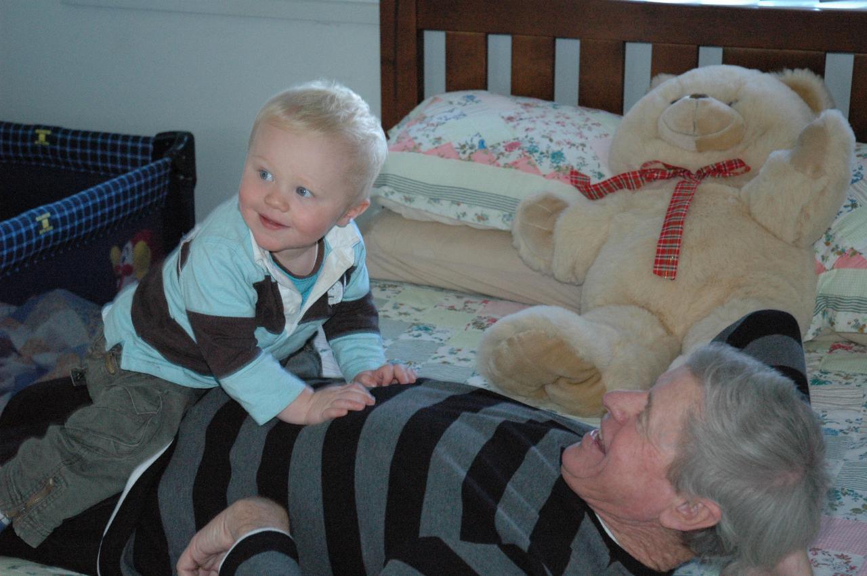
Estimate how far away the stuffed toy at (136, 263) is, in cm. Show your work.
Endpoints: (112, 269), (157, 245)
Physical span ≈ 14.2 cm
Apparent span = √((157 - 112)² + (269 - 245)²) = 51 px
Focal length ≈ 890 px
Depth = focal length · physical span / apparent span = 890 · 14.2 / 51 = 247.8 cm
